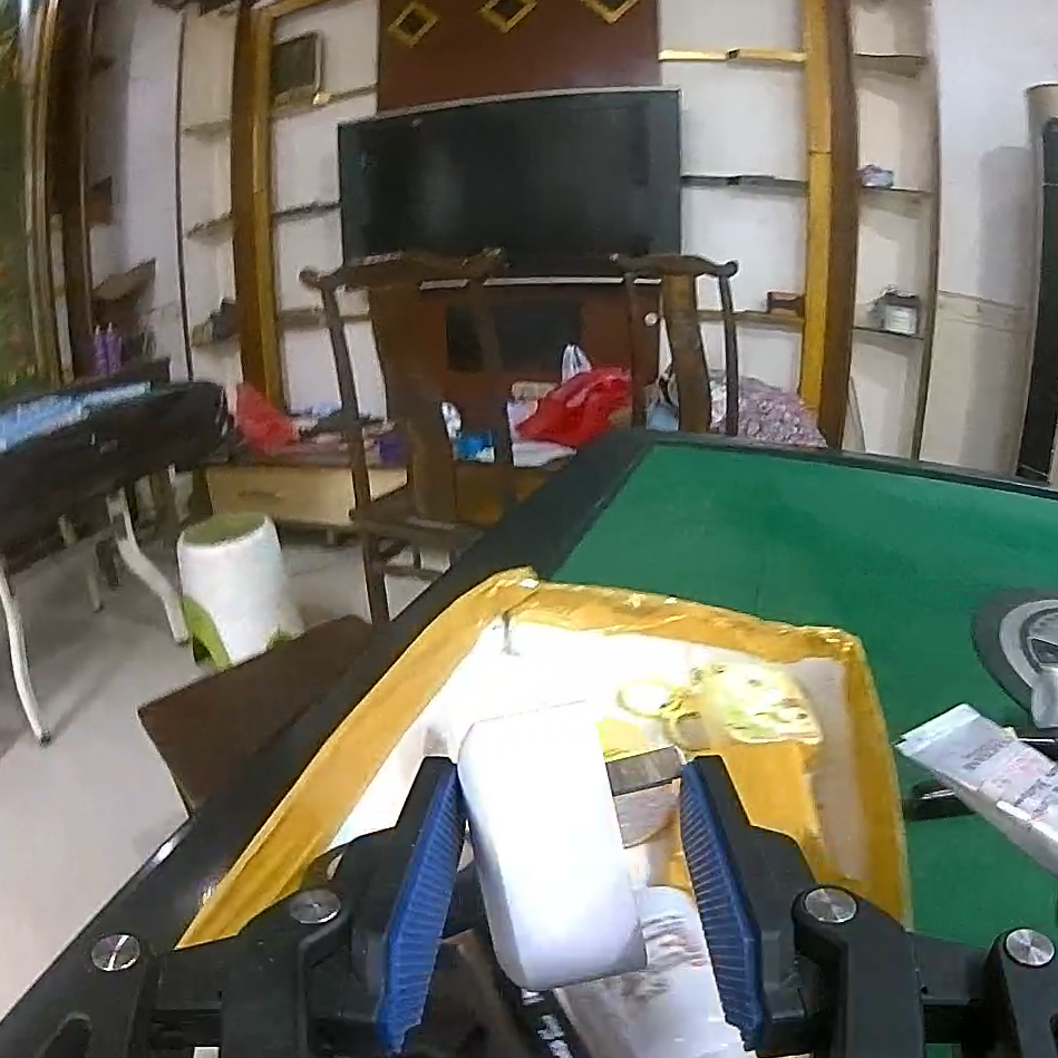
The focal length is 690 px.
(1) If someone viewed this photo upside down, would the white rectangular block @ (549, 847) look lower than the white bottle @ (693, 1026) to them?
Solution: yes
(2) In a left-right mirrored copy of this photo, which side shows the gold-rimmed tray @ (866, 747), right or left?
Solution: left
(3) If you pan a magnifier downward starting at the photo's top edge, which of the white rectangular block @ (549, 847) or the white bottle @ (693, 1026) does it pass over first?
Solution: the white rectangular block
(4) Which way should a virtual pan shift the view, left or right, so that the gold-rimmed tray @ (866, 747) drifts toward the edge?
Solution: left
